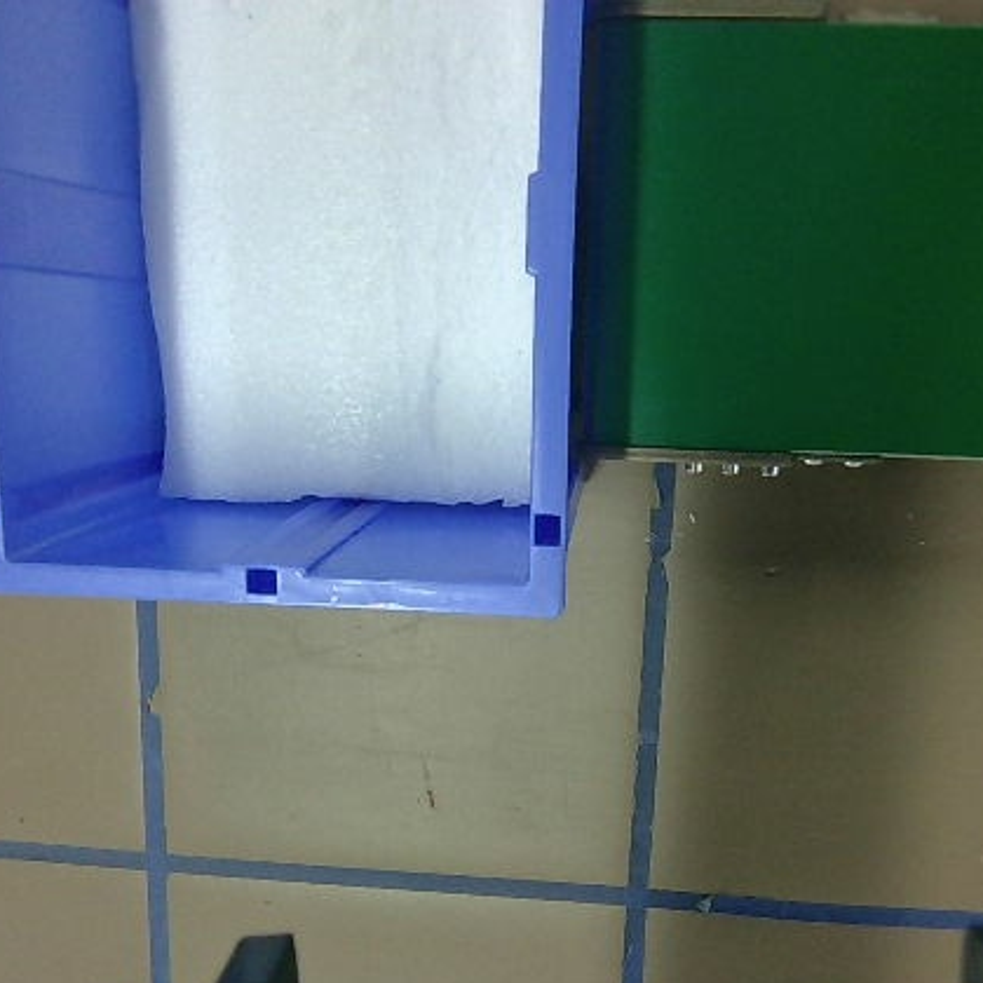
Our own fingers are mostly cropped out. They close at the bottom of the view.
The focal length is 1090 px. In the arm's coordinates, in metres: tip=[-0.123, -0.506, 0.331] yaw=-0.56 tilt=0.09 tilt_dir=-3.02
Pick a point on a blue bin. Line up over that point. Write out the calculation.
Blue bin: at (57, 357)
Going straight down, the gripper lands at: (623, 564)
Offset right in the picture ~ -0.204 m
Offset up in the picture ~ 0.094 m
Picture right, in the arm's axes = (cos(yaw), sin(yaw)) = (cos(-0.56), sin(-0.56)) = (0.847, -0.531)
Picture up, in the arm's axes = (-sin(yaw), cos(yaw)) = (0.531, 0.847)
Move = offset right * picture right + offset up * picture up = -0.204 * (0.847, -0.531) + 0.094 * (0.531, 0.847) = (-0.123, 0.188) m
Target = tip + move = (-0.123, -0.506) + (-0.123, 0.188) = (-0.246, -0.318) m
Length of the move = sqrt((-0.123)**2 + 0.188**2) = 0.225 m
Lined up before the move (within 0.02 m)? 0.225 >= 0.02, so no
